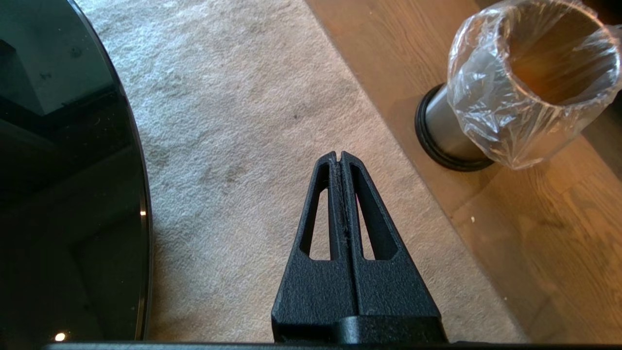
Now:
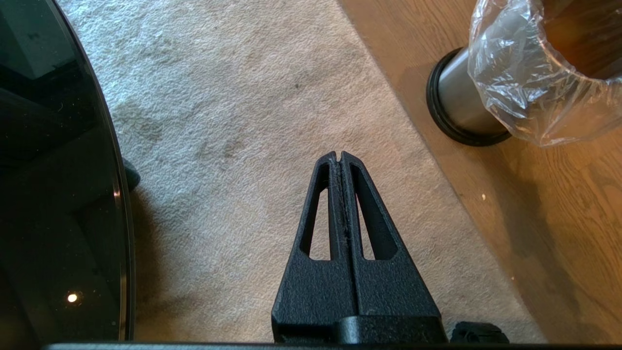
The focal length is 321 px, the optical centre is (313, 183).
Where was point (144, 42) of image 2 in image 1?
[156, 77]
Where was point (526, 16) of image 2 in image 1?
[494, 53]
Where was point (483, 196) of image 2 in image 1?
[472, 218]
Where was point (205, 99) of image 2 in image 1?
[210, 128]
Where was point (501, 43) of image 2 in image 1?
[475, 76]
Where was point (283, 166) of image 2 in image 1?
[282, 190]
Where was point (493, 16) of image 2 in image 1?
[467, 54]
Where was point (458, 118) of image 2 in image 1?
[445, 145]
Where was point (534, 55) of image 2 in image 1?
[502, 85]
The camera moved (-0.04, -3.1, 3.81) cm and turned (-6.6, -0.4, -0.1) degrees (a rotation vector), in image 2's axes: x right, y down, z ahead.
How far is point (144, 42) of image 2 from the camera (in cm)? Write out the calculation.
Match in image 1: (156, 77)
Lens distortion: small
Corrected for the turn = (156, 77) rotated by (6.6, 0.4, 0.1) degrees = (152, 34)
Disparity in x = 152 − 144 = 8 px, too small to triangulate
Depth ≈ 69.9 cm
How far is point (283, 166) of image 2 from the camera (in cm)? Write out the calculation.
Match in image 1: (282, 190)
Lens distortion: small
Corrected for the turn = (282, 190) rotated by (6.6, 0.4, 0.1) degrees = (284, 153)
Disparity in y = 153 − 166 = -13 px
Pixels from centre = 153 − 183 = -30 px
Depth = (focal length × move down − pixels from centre × move ahead) / disparity = (321 × (-3.1) − (-30) × 3.81) / (-13) = (-995.1 − (-114.3)) / (-13) = -880.8 / (-13) = 67.8 cm
